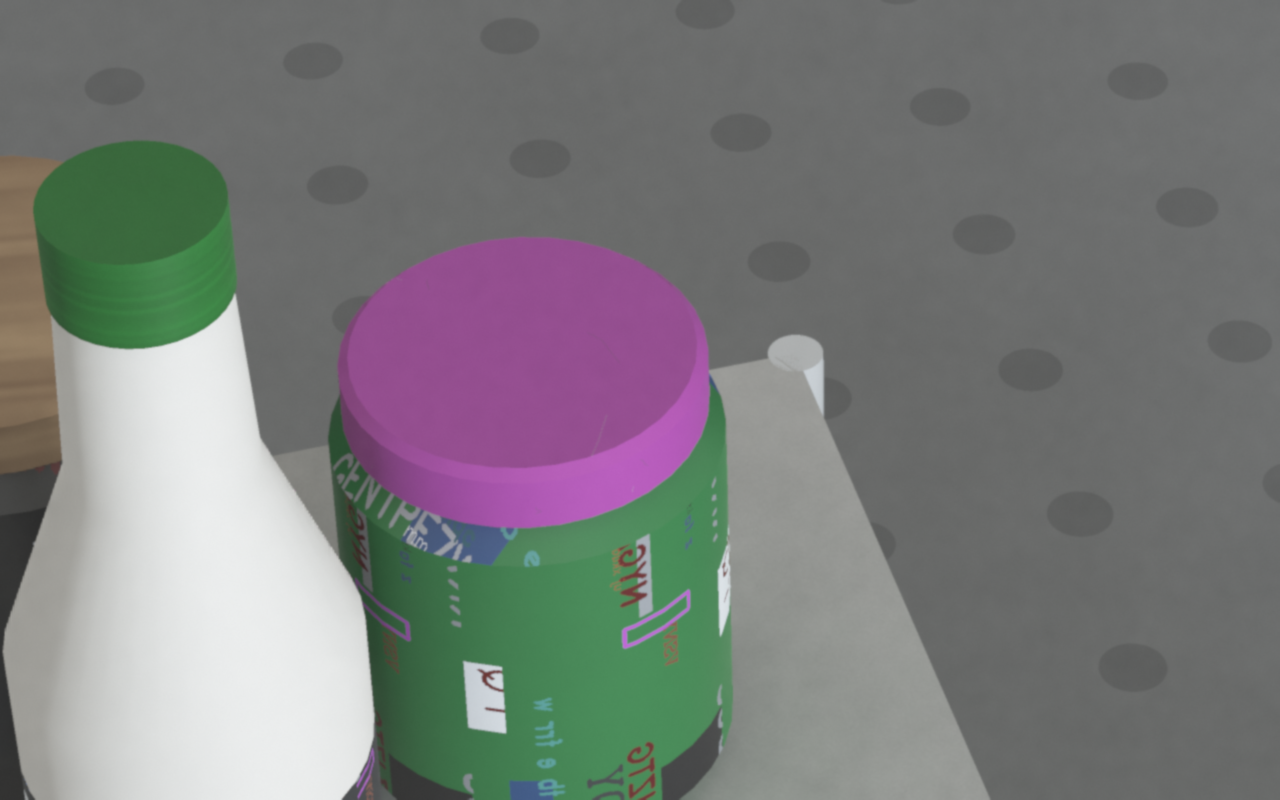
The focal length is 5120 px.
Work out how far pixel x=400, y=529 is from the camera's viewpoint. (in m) Approximately 0.948 metres.
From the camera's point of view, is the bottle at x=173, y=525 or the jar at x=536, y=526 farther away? The jar.
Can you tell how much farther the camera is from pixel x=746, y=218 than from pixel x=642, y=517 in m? Approximately 0.535 metres.
